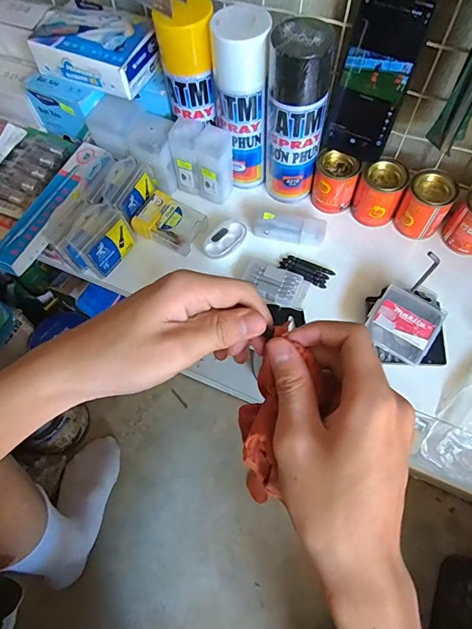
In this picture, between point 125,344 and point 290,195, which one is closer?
point 125,344

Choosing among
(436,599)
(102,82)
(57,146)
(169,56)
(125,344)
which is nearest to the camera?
(125,344)

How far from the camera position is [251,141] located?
493 mm

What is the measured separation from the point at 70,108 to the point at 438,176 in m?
0.473

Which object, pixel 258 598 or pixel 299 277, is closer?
pixel 299 277

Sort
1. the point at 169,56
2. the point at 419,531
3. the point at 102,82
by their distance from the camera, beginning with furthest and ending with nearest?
the point at 419,531, the point at 102,82, the point at 169,56

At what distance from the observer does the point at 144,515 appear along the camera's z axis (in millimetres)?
704

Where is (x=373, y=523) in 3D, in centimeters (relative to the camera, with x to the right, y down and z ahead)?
(6.7, 10.2, 19.3)

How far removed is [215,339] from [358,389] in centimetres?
8.8

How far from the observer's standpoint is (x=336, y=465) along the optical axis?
0.199 meters

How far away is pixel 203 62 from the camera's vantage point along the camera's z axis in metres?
0.435

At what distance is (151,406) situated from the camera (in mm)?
800

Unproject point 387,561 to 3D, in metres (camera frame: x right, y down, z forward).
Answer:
(0.073, 0.120, 0.192)

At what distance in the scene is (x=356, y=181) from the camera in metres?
0.506

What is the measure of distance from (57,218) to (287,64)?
31.4cm

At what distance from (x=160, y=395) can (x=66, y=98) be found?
0.536 metres

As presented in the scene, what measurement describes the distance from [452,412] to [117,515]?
58.3 cm

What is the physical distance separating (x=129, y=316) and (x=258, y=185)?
1.297ft

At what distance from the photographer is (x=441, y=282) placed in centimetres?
49.1

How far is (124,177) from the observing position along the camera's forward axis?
0.521 metres

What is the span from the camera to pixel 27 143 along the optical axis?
545 millimetres

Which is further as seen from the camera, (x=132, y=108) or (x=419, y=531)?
(x=419, y=531)

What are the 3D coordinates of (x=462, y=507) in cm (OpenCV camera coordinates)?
(39.8, 33.9, 69.9)
